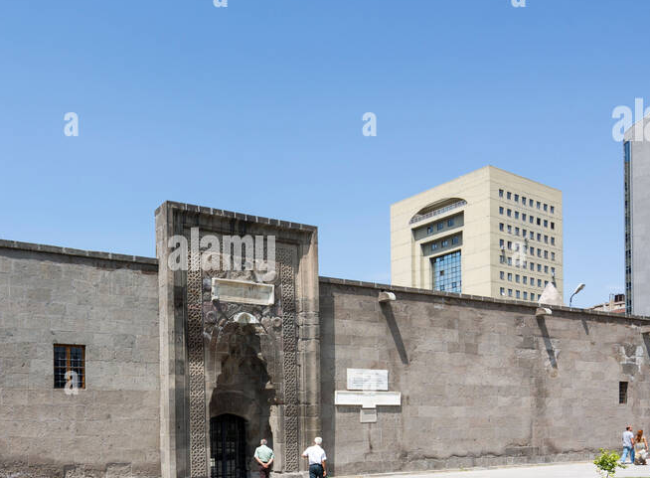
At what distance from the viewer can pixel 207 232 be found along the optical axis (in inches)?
778

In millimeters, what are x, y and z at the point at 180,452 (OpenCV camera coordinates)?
(-4112, 6110, 17657)

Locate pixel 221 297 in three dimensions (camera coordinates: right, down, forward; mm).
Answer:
(-3200, 1812, 19532)

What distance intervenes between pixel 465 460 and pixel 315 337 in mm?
8471

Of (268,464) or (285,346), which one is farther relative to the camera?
(285,346)

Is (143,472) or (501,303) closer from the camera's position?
(143,472)

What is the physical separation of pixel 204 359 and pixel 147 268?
317 centimetres

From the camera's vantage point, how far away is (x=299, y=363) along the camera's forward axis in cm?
2079

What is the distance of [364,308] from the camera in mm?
23109

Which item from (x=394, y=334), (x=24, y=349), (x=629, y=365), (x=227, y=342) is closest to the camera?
(x=24, y=349)

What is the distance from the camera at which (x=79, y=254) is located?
56.9 feet

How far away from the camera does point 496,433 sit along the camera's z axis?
26.1 meters

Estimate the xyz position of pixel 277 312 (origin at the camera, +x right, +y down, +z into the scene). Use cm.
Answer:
(-155, 239, 2070)

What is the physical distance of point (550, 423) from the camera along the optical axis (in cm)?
2816

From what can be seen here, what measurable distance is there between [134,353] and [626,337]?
2374 cm

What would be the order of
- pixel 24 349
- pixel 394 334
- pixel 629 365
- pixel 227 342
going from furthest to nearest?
pixel 629 365
pixel 394 334
pixel 227 342
pixel 24 349

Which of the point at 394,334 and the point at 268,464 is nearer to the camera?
the point at 268,464

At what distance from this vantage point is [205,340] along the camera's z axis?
62.0ft

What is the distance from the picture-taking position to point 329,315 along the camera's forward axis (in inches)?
873

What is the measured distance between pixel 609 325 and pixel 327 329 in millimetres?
15816

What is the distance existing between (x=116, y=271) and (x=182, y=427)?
4884mm

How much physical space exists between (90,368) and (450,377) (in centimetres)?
1388

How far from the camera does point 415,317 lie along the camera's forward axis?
80.6ft
